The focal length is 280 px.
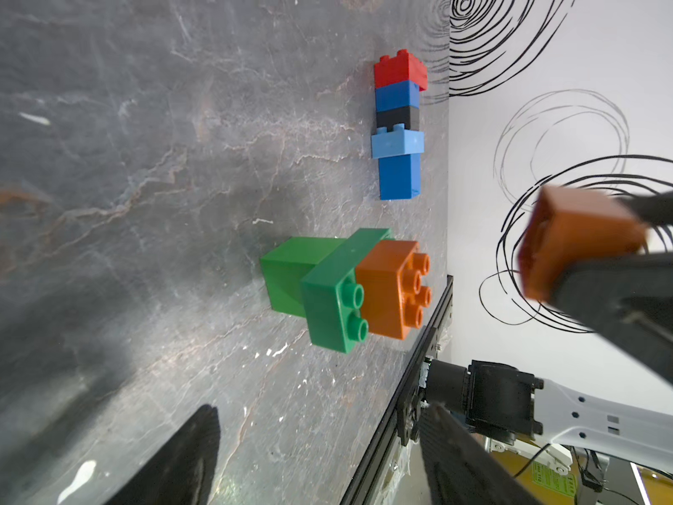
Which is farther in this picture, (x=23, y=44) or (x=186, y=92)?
(x=186, y=92)

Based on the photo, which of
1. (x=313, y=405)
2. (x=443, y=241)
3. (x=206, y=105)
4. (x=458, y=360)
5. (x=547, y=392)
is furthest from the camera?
(x=458, y=360)

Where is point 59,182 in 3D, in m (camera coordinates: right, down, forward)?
(-0.082, -0.019, 0.078)

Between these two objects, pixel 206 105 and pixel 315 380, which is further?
pixel 315 380

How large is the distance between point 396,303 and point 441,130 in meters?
0.49

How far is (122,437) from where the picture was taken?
96 mm

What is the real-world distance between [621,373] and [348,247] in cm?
75.6

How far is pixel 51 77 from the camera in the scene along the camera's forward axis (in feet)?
0.25

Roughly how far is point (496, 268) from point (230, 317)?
2.145 ft

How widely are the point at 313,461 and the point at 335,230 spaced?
0.16 m

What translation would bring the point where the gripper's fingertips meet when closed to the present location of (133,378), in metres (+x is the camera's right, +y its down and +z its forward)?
(-0.068, -0.008, 0.004)

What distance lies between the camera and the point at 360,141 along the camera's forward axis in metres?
0.25

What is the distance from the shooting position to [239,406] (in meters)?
0.14

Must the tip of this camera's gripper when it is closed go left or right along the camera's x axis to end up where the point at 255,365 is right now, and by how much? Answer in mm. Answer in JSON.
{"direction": "left", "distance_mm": 38}

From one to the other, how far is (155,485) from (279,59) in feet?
0.58

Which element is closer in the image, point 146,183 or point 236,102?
point 146,183

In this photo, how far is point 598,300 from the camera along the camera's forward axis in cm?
9.2

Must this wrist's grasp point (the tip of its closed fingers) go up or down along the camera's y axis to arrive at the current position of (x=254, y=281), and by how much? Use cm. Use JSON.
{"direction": "up", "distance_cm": 3.7}

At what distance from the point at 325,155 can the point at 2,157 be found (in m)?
0.16

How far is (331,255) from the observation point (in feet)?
0.45

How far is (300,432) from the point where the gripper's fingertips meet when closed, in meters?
0.12

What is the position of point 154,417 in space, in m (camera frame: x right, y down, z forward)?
(-0.072, 0.061, 0.105)

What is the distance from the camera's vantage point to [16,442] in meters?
0.07

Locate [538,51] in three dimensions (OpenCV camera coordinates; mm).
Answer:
(353, -331, 525)

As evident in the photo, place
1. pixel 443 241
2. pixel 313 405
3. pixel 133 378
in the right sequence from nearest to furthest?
pixel 133 378
pixel 313 405
pixel 443 241

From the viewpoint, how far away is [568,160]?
0.55 meters

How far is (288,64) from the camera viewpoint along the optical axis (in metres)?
0.16
